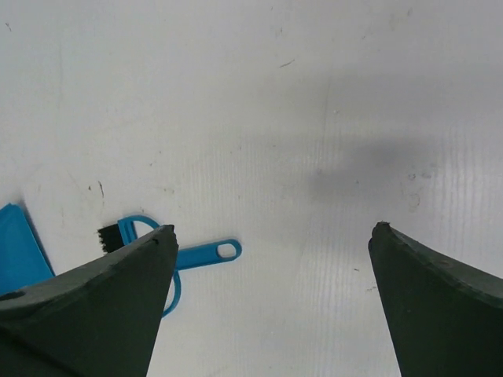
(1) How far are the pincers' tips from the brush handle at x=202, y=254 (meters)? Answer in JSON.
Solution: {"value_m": 0.19}
